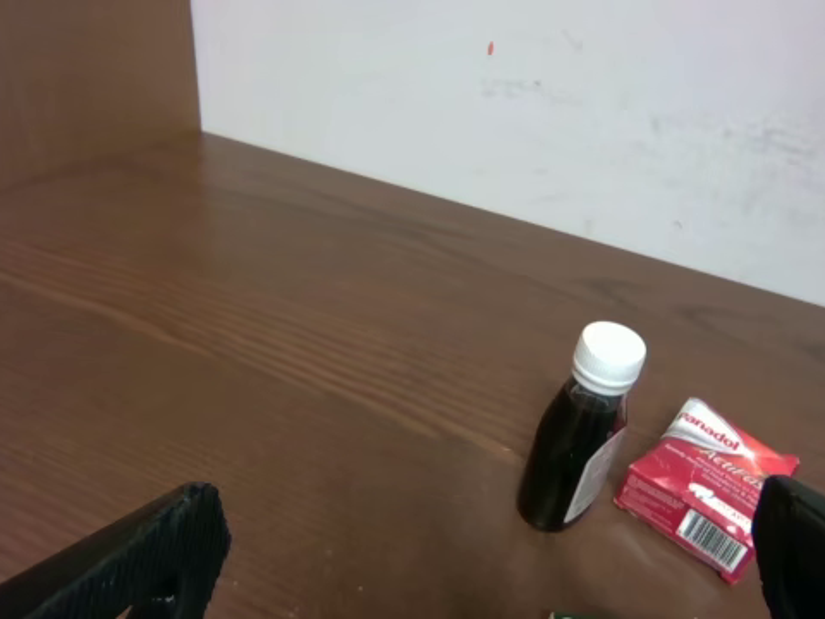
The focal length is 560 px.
The forward offset of the red box at (691, 487) from the gripper's fingertips along the tool axis is 14.7 cm.
From the end effector fingertips to the white cap at (607, 360) it is 15.5 cm.
Compared with the fingertips, the red box at (691, 487) sits off to the side by 11.2 cm to the right.
